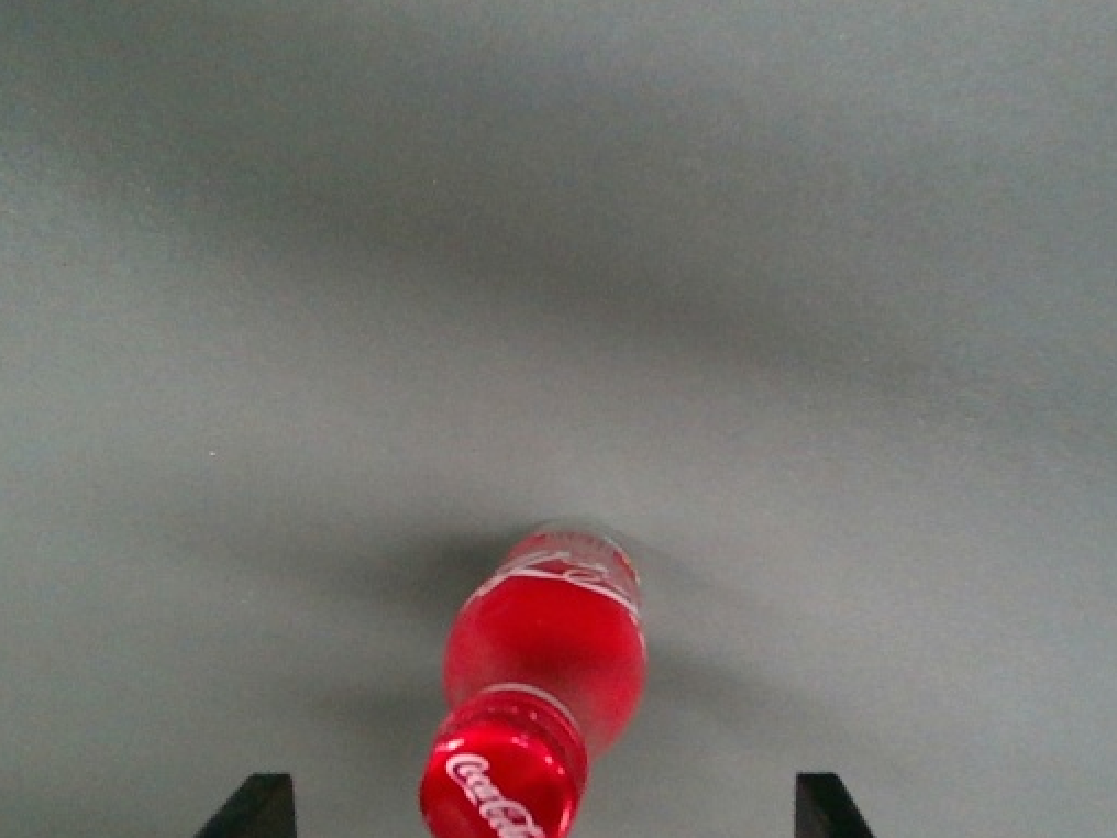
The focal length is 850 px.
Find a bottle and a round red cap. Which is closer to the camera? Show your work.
Bottle: at (546, 649), depth ≈ 17.8 cm
Round red cap: at (506, 766), depth ≈ 13.3 cm
Comparison: 13.3 < 17.8
Closer to the camera: round red cap
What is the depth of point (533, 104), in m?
0.302
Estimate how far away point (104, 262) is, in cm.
31.1
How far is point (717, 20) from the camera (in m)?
0.297
